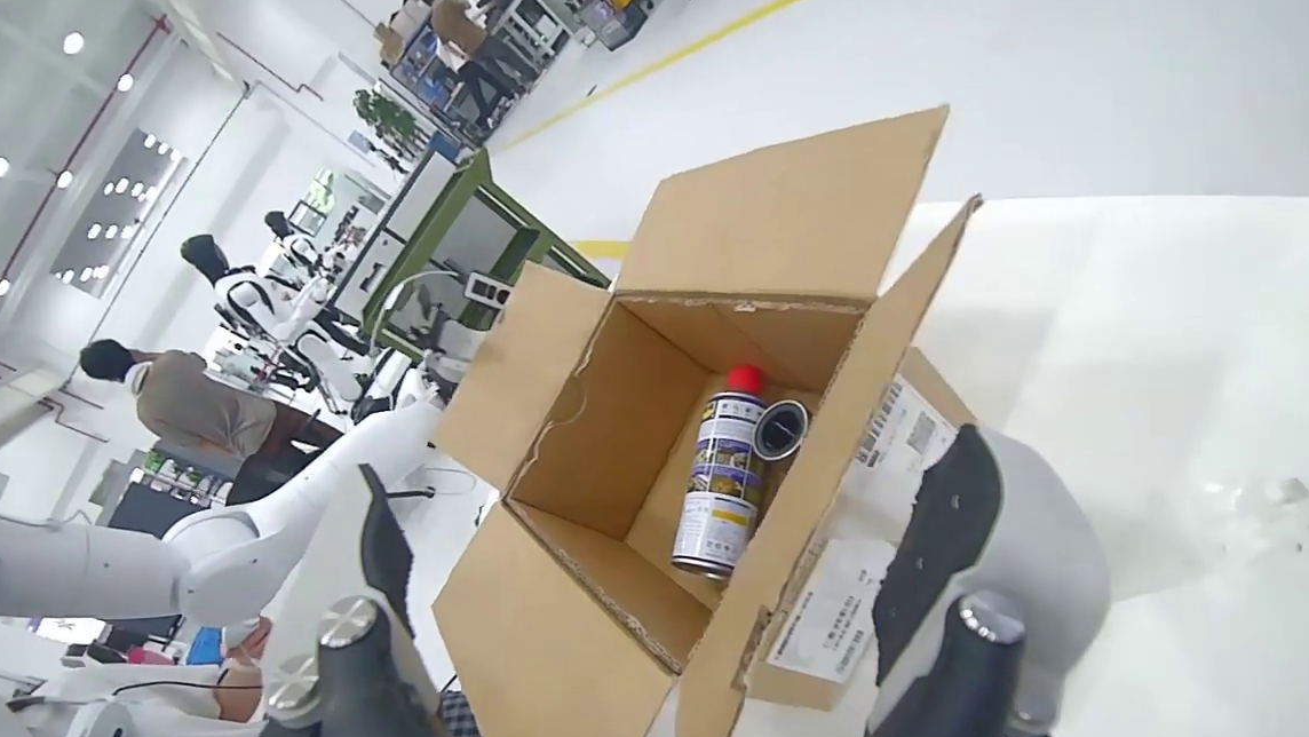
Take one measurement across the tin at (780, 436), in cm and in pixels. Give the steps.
True span ~ 5.1 cm
Opposite edges: (776, 461), (786, 400)
Span in the image = sqrt((786 - 776)**2 + (461 - 400)**2) = 62 px
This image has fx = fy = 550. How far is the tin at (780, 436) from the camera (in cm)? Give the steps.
Distance from the camera = focal length * true span / span in the image = 550 * 5.1 / 62 = 45.2 cm
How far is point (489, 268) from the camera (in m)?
2.060
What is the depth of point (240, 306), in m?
2.712
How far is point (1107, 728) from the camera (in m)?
0.272
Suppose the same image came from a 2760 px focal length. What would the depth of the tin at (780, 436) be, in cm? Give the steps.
Distance from the camera = focal length * true span / span in the image = 2760 * 5.1 / 62 = 227.0 cm
